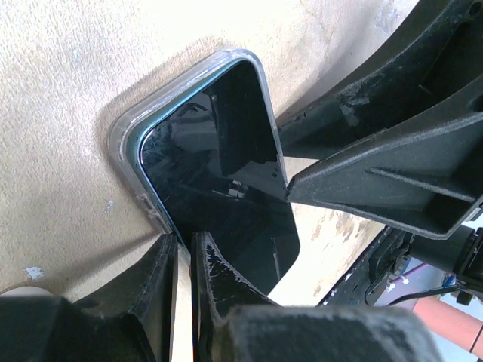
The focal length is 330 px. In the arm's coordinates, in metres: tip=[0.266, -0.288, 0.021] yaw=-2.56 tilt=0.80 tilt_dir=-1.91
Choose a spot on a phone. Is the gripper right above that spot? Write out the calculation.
Phone: at (195, 148)
Where the gripper would land: (168, 226)
Error right in the image ≈ 0.004 m
Error up in the image ≈ 0.042 m
Image right, in the arm's axes = (cos(yaw), sin(yaw)) = (cos(-2.56), sin(-2.56)) = (-0.836, -0.549)
Image up, in the arm's axes = (-sin(yaw), cos(yaw)) = (0.549, -0.836)
Move = error right · image right + error up · image up = 0.004 · (-0.836, -0.549) + 0.042 · (0.549, -0.836) = (0.020, -0.037) m
New position = tip + move = (0.266, -0.288) + (0.020, -0.037) = (0.286, -0.325) m
Length of the move = √(0.020² + (-0.037)²) = 0.042 m
Lined up (within 0.02 m)? 0.042 ≥ 0.02, so no
